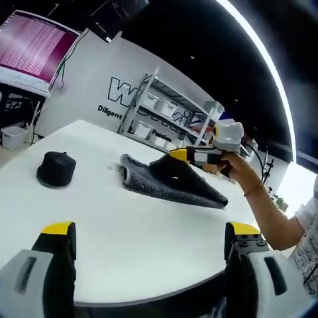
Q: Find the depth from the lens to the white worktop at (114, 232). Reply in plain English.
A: I'd say 0.15 m.
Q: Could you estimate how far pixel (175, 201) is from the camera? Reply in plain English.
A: Pixel (175, 201) sits about 0.35 m away.
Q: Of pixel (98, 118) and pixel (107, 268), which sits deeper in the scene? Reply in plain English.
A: Pixel (98, 118), I'd say.
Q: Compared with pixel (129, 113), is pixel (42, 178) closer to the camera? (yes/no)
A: yes
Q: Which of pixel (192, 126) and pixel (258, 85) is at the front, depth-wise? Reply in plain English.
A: That would be pixel (258, 85).
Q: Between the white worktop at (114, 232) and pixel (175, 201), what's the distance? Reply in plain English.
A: Just about 0.22 m.
